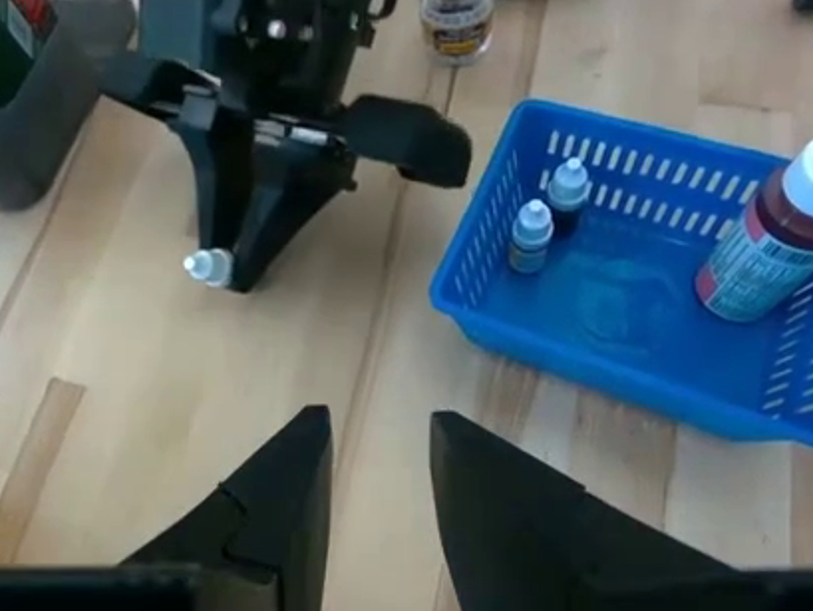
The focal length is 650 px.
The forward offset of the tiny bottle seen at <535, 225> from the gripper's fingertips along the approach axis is 18.6 centimeters.
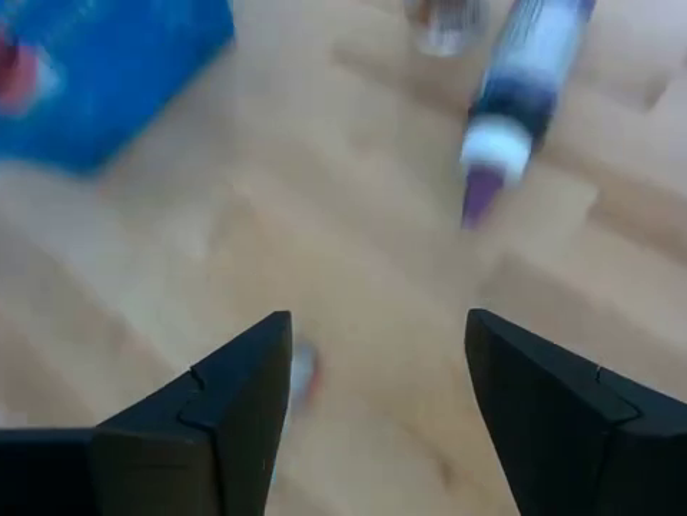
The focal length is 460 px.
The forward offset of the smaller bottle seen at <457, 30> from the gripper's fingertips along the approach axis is 15.6 centimeters.
